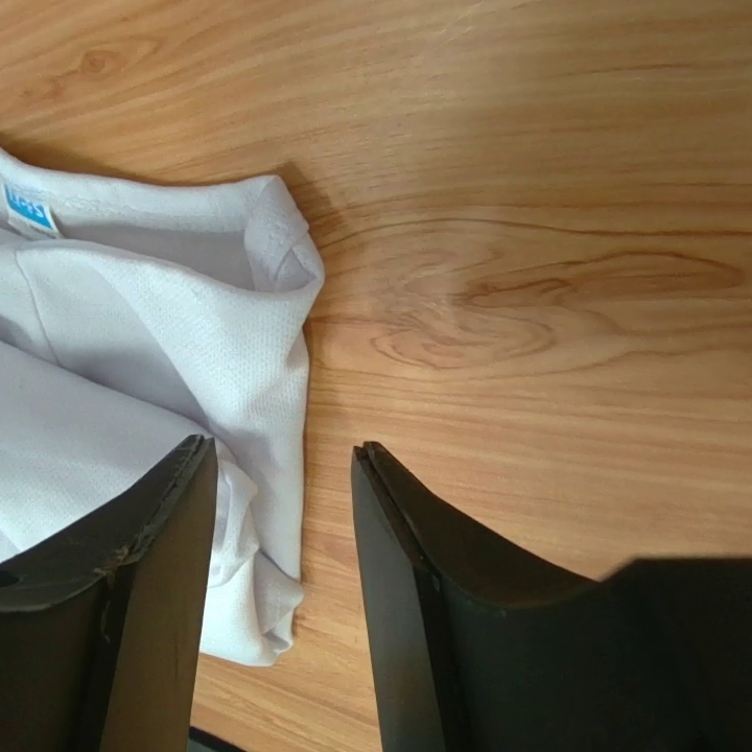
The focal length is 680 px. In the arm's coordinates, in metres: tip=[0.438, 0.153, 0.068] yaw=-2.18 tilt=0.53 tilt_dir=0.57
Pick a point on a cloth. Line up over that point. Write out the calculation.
Cloth: at (74, 306)
Going straight down, the gripper lands at: (363, 341)
Gap right in the image ~ -0.092 m
Gap up in the image ~ -0.009 m, after correcting for the viewing angle (in raw pixels, the point is above the landing spot)
Image right, in the arm's axes = (cos(yaw), sin(yaw)) = (cos(-2.18), sin(-2.18)) = (-0.572, -0.820)
Image up, in the arm's axes = (-sin(yaw), cos(yaw)) = (0.820, -0.572)
Move = gap right * image right + gap up * image up = -0.092 * (-0.572, -0.820) + (-0.009) * (0.820, -0.572) = (0.045, 0.081) m
Goal = tip + move = (0.438, 0.153) + (0.045, 0.081) = (0.483, 0.234) m
Length of the move = sqrt(0.045**2 + 0.081**2) = 0.093 m
Lined up before the move (within 0.02 m)? 0.093 >= 0.02, so no
